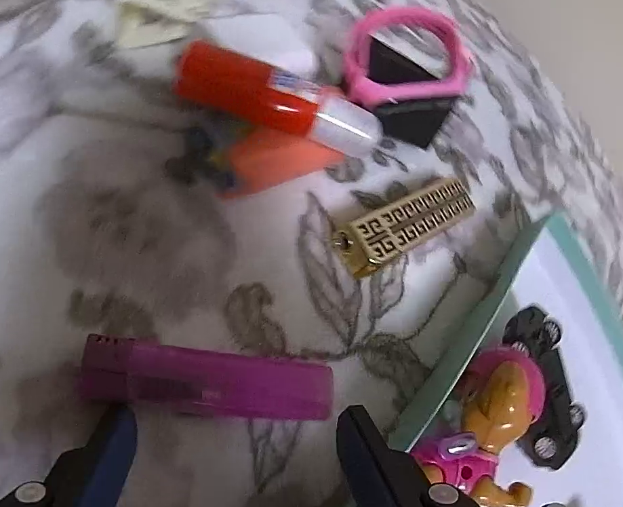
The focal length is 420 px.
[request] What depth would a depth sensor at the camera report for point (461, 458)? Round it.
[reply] 13 centimeters
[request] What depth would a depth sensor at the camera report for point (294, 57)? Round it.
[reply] 17 centimeters
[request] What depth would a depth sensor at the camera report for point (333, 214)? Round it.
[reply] 18 centimeters
